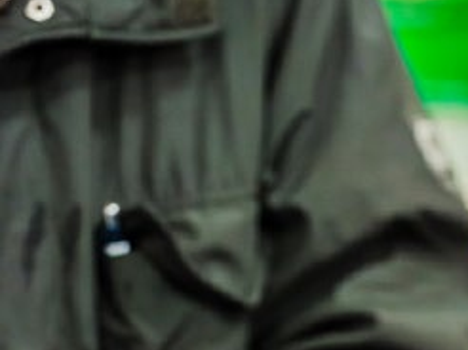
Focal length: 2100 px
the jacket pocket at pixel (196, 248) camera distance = 1.23 m.
